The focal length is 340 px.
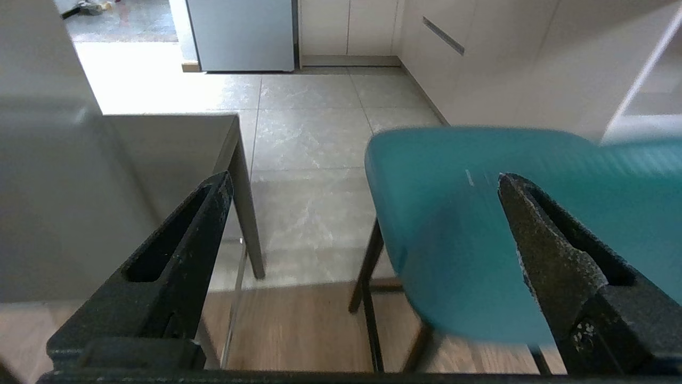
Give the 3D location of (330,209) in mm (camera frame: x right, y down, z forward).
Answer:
(-49, 51, 1265)

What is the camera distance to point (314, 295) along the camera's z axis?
3.289 feet

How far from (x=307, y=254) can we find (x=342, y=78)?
1422 millimetres

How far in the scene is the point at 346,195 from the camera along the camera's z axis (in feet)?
4.35

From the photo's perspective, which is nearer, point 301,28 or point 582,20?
point 582,20

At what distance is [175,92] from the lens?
1.93 m

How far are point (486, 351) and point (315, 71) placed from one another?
6.245 feet

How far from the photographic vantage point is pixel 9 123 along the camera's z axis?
0.22m

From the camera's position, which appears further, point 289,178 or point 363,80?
point 363,80

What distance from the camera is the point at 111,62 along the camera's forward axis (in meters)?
2.23

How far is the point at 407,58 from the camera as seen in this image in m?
2.13

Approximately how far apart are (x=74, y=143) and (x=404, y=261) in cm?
32.6

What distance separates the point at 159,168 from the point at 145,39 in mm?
2638

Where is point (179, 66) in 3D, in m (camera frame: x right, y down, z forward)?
(-1.058, -0.831, 2.204)

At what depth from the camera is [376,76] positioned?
2.22 meters

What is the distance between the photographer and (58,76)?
0.97 metres

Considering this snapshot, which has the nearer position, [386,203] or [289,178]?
[386,203]
